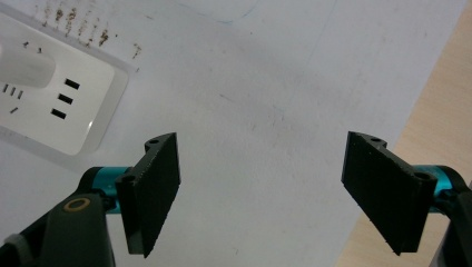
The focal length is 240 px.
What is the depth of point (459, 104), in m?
0.265
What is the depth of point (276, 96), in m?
0.244
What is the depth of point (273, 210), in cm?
25.0
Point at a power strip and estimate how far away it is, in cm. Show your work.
Position in the image: (59, 114)
Endpoints: (23, 134), (66, 44)
Size in the image = √((66 − 23)² + (134 − 44)²) = 100 px
Physical size ≈ 8.4 cm
Distance = focal length × physical size ÷ size in the image = 240 × 8.4 ÷ 100 = 20.2 cm
